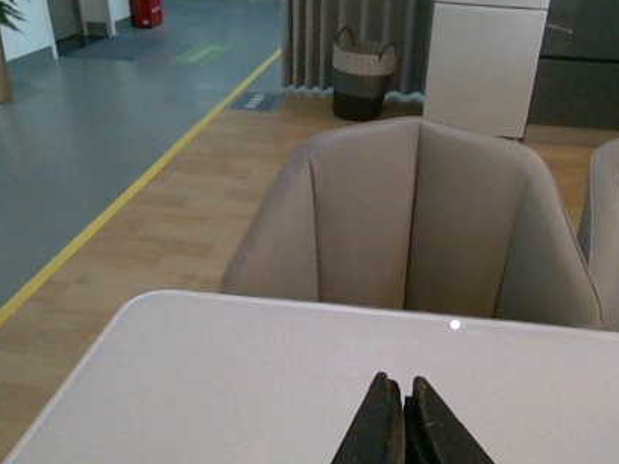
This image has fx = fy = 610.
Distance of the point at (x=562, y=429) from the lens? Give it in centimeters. Its depth is about 55.4 cm.
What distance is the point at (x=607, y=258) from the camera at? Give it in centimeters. Its depth is about 75.3 cm.
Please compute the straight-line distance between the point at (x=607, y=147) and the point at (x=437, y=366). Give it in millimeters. approx 391 mm
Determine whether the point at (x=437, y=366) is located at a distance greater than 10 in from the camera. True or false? true
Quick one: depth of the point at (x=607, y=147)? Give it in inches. It's 31.3 in away.
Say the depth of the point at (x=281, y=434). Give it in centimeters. About 55.3 cm from the camera.
